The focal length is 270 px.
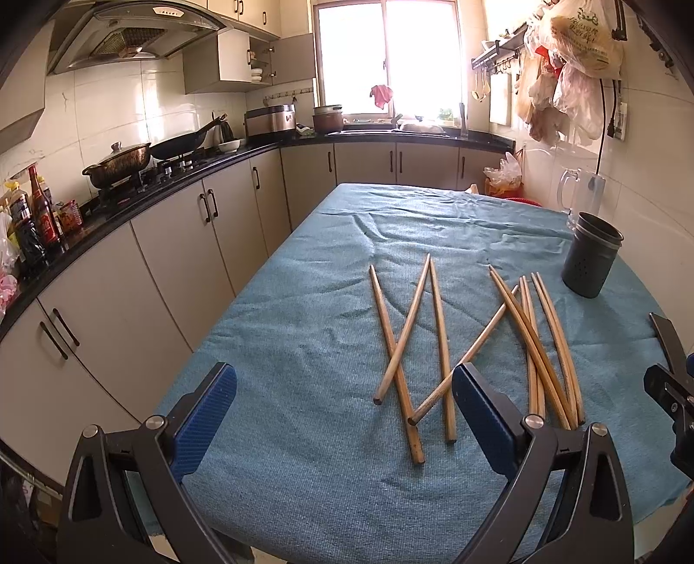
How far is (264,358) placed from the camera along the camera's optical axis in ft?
0.729

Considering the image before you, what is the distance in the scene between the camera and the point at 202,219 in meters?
0.959

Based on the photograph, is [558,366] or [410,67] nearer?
[558,366]

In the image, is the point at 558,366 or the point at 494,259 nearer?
the point at 558,366

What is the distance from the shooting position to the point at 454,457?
0.467 ft

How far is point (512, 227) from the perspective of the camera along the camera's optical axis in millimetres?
430

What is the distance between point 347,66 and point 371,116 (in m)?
0.485

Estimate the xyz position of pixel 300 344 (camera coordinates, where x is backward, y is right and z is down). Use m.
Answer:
(-0.235, -0.040, 0.049)

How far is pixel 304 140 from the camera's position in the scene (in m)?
1.441

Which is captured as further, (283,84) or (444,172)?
(283,84)

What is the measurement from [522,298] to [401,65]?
6.853ft

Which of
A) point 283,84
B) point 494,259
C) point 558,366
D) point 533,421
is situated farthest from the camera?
point 283,84

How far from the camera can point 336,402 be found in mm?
188

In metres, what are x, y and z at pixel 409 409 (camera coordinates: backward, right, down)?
(-0.174, 0.046, 0.086)

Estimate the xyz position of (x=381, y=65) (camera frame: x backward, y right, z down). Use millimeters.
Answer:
(-1503, 280, -1719)

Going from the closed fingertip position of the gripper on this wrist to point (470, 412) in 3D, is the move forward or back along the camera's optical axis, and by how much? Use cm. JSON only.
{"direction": "back", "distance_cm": 4.3}

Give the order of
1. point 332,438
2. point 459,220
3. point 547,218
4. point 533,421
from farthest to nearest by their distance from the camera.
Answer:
point 547,218 → point 459,220 → point 332,438 → point 533,421

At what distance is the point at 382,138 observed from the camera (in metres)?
1.344

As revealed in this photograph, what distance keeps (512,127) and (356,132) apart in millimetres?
1006

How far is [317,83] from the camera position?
1639mm

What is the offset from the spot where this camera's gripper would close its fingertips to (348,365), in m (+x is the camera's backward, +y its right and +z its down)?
(-0.084, 0.003, 0.028)

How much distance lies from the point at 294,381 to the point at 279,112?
1.677m

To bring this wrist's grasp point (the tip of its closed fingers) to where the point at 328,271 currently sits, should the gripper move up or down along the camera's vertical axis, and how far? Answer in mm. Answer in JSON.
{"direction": "up", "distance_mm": 57}

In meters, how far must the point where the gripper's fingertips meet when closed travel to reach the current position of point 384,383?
0.068

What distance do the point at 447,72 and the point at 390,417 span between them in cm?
223.6

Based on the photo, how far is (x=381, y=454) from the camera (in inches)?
5.96

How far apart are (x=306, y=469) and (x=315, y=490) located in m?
0.017
